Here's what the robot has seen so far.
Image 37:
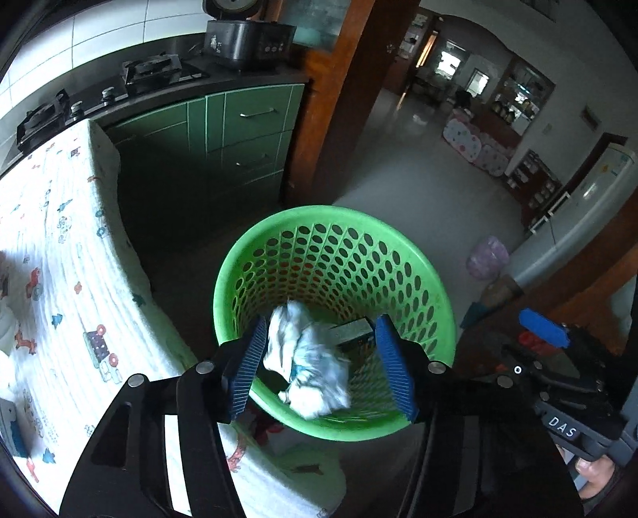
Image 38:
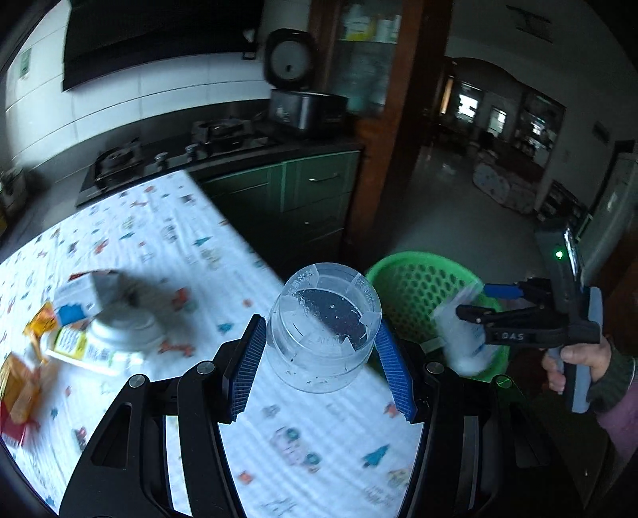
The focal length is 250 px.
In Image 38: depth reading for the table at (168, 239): 0.353 m
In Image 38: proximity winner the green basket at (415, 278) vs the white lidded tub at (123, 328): the white lidded tub
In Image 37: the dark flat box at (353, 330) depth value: 0.387 m
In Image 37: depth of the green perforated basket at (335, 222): 0.321 m
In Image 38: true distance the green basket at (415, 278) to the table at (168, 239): 0.456 m
